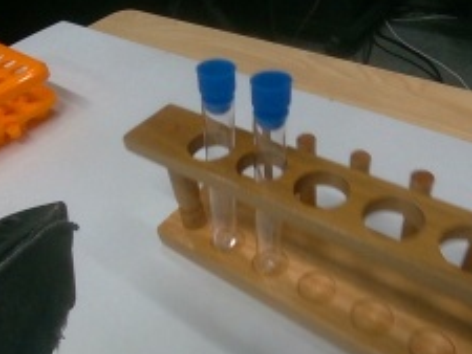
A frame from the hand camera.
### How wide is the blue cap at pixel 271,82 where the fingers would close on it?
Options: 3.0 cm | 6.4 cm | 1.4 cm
1.4 cm

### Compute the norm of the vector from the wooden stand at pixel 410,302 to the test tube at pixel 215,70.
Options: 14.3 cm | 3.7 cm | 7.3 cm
14.3 cm

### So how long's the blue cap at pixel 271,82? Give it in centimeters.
2.2 cm

